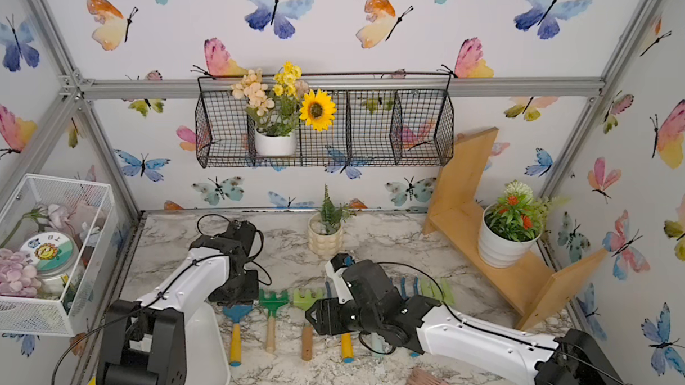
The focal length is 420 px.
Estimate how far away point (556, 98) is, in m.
0.997
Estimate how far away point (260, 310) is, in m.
1.032
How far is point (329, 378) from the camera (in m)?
0.922
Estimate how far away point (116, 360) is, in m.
0.513
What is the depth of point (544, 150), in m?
1.112
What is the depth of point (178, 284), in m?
0.586
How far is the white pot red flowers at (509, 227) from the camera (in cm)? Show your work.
True size ~ 18.3 cm
Edge pixels: (485, 262), (533, 192)
Apparent size = sqrt((533 - 485)**2 + (262 - 192)**2) = 85 px
Distance from the camera = focal length * true size / apparent size = 420 * 18.3 / 85 = 90.4 cm
